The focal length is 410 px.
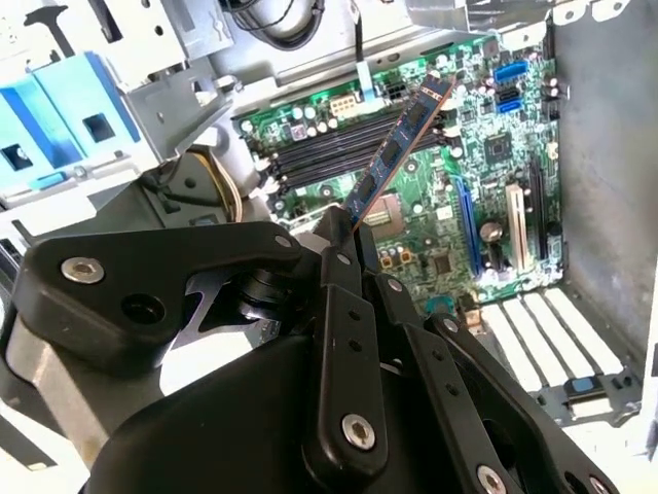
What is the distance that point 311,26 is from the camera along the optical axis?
0.974 feet

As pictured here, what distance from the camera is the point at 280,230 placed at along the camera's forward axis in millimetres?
115

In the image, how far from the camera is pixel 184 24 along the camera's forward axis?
253mm

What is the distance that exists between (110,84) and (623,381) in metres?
0.383

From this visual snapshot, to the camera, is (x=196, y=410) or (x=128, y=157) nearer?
(x=196, y=410)

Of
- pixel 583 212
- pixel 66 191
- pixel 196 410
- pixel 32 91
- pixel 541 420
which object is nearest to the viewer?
pixel 196 410

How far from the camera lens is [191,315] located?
9.2cm

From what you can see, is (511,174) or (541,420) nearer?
(541,420)

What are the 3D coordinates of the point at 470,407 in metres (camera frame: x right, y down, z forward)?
(0.028, 0.031, 0.079)

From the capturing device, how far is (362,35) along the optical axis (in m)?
0.307

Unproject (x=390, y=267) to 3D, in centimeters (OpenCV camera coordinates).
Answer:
(6.0, 2.0, 39.2)

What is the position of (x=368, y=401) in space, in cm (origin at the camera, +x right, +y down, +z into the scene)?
(0.7, 2.6, 6.8)

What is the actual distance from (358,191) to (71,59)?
0.127 m

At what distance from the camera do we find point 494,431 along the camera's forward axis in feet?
0.306

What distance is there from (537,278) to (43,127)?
1.342ft

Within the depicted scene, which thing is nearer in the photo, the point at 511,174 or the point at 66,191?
the point at 66,191

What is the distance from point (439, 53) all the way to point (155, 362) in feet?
0.994

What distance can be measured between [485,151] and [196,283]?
0.308 metres

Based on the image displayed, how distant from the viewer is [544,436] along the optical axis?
84 millimetres

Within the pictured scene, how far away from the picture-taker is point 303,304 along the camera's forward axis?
0.109 metres

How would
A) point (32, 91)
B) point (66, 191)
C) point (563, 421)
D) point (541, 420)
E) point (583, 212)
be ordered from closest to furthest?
point (541, 420)
point (32, 91)
point (66, 191)
point (563, 421)
point (583, 212)

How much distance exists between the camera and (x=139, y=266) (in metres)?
0.077

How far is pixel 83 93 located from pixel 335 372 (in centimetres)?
16.6
